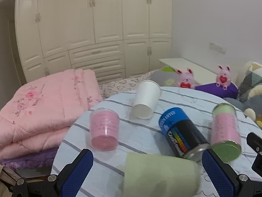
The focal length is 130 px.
How far is the pink cup @ 104,129 from me, looking through this camera? Report lengths in centimeters. Roughly is fine.
=> 24
How far is the pink cup @ 104,129 away from the green cup @ 160,180? Report lengths in centimeters. Roughly is fine.
=> 14
Longest visible extent of the pink cup @ 104,129? Report lengths in centimeters. Roughly is fine.
=> 9
What depth would a depth sensor at the camera report for the green cup @ 160,180? Report lengths in centimeters. Roughly is fine.
=> 15
